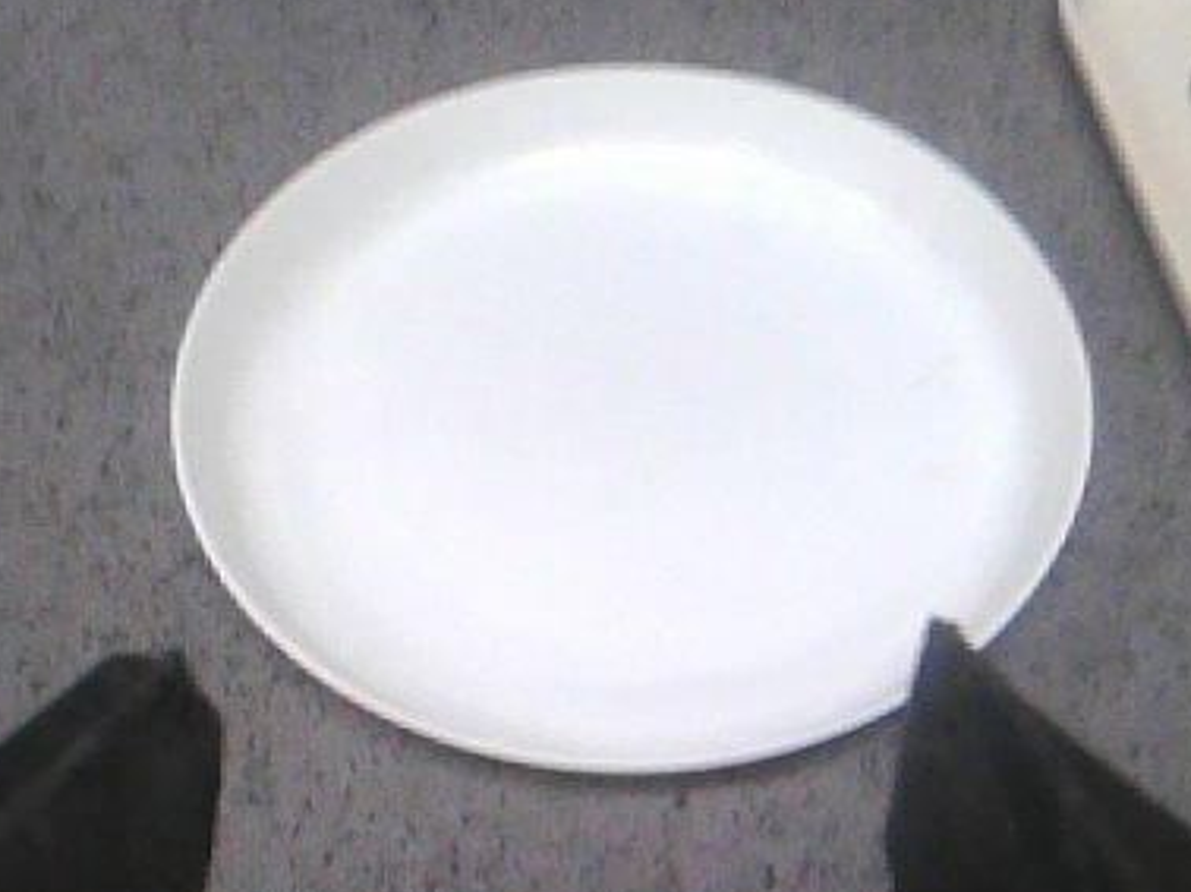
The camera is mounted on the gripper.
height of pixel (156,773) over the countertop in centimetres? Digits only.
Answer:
16.3
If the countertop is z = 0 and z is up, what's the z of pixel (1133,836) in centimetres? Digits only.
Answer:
17.4
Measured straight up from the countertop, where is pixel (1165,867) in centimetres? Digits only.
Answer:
17.6
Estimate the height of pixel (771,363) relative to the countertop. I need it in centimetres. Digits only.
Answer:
0.0
